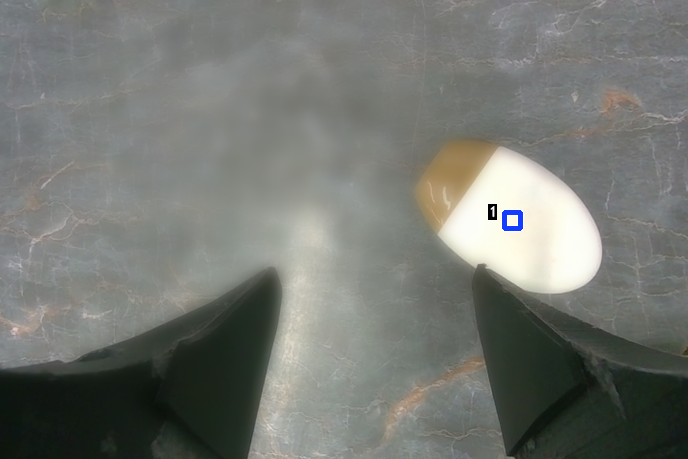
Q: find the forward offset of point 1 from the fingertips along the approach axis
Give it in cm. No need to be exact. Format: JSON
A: {"estimate_cm": 5}
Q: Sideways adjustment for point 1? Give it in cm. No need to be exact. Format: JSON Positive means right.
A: {"right_cm": 7}
